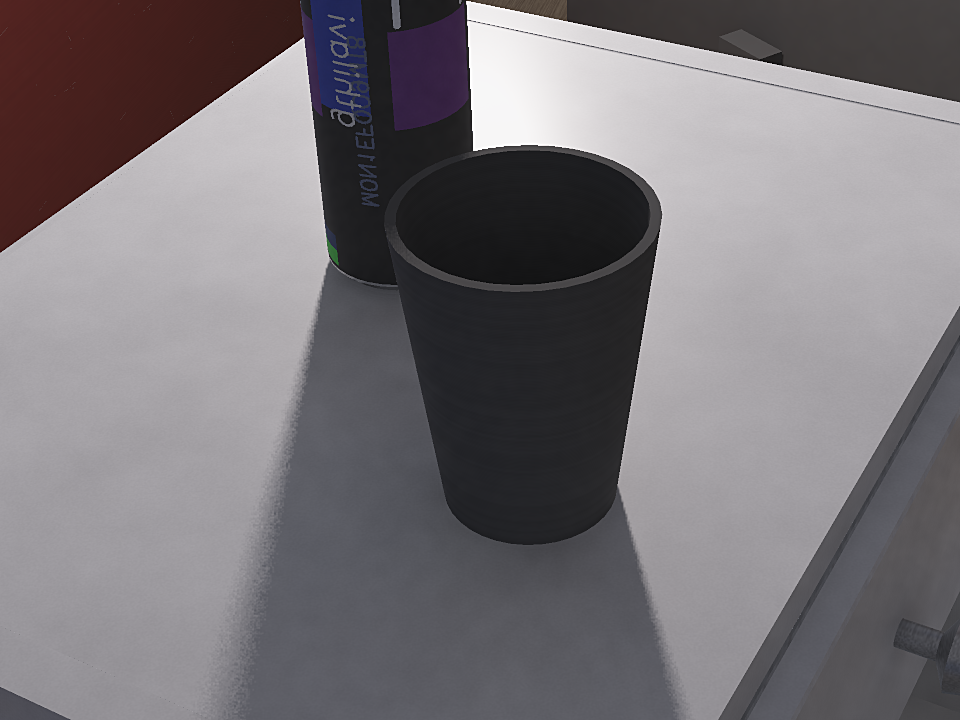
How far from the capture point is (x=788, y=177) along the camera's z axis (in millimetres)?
629

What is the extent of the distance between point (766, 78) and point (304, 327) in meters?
0.243

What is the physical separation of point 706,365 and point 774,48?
97.6cm

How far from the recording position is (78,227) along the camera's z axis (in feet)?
2.035

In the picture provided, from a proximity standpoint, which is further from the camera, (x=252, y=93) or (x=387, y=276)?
(x=252, y=93)

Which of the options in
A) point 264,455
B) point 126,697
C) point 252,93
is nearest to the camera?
point 126,697

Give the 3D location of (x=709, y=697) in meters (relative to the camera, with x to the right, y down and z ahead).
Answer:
(0.058, 0.085, 0.426)

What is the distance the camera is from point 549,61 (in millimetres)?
713

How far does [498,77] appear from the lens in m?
0.703

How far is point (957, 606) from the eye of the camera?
0.766 meters

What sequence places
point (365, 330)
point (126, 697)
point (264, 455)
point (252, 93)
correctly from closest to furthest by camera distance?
point (126, 697) → point (264, 455) → point (365, 330) → point (252, 93)

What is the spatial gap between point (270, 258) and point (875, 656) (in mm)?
247

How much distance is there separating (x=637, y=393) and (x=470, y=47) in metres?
0.253

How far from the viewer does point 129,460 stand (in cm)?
51.1

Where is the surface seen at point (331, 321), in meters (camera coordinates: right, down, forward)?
(-0.050, -0.013, 0.565)

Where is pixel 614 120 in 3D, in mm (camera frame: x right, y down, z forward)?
(54, -95, 670)

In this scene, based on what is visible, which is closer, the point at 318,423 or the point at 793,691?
the point at 793,691

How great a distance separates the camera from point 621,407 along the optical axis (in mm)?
455

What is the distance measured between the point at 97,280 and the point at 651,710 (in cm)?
27.1

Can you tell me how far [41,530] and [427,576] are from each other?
0.115 metres

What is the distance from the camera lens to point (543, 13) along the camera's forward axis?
4.282 meters

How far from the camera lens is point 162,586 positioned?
46.6 centimetres

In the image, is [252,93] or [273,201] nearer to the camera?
[273,201]
